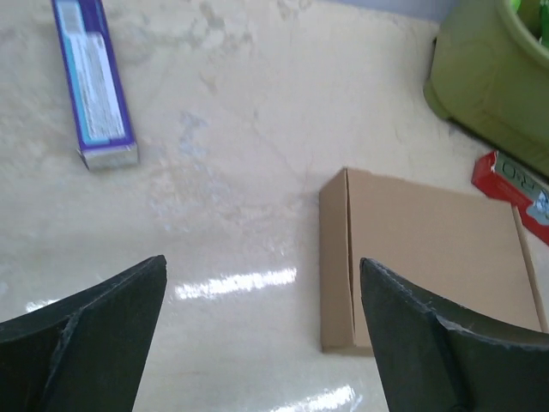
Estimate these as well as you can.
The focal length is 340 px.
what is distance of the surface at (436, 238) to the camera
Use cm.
Approximately 37.4 centimeters.
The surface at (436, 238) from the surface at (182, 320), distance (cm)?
Around 28.4 centimeters.
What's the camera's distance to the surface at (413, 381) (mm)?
I'd estimate 89 millimeters.
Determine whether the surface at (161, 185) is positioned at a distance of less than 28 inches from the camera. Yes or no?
Yes.
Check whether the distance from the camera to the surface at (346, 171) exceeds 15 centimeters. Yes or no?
Yes.
